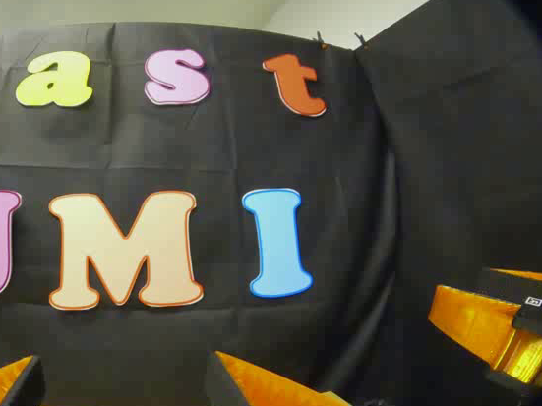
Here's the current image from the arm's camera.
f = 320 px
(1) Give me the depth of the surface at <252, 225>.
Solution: 75.2 centimeters
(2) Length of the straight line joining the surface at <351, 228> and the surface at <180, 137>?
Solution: 53.5 centimeters
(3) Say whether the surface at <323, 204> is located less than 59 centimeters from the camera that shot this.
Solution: no
